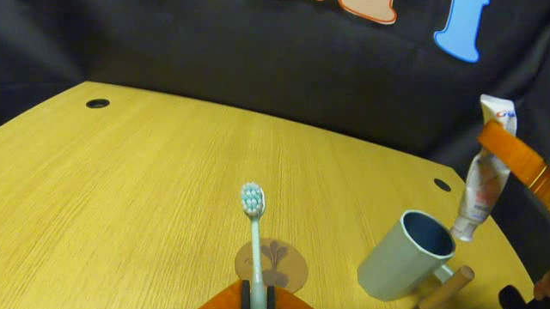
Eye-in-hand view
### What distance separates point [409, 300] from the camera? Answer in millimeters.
255

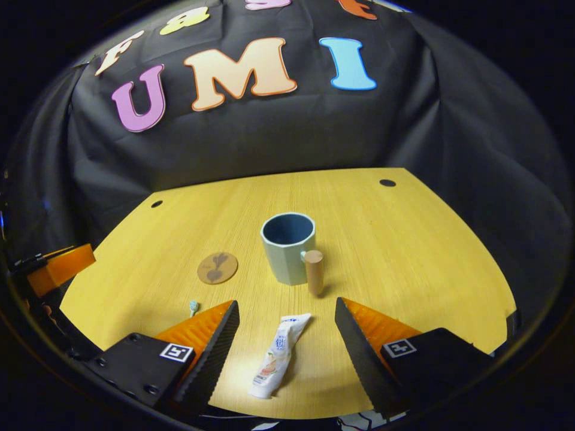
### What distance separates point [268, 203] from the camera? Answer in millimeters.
511

